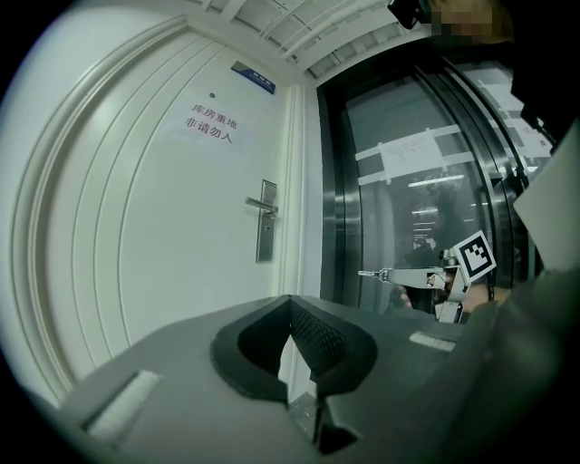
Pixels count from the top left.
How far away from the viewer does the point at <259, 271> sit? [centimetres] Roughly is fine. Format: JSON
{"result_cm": 50}
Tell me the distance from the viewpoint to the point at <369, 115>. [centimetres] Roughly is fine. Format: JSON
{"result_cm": 73}
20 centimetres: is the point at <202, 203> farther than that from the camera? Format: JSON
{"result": true}
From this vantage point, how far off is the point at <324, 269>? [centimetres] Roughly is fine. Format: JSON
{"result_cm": 71}
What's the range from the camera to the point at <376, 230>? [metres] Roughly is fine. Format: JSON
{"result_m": 0.65}
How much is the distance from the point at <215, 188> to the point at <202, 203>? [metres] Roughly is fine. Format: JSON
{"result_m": 0.07}
